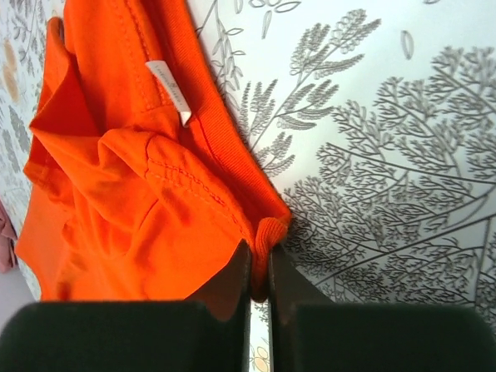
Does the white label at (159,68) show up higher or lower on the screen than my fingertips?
Higher.
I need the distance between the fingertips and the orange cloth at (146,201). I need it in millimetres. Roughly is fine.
82 mm.
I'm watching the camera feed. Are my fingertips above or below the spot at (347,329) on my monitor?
Above.
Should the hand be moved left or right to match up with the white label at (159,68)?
Left.
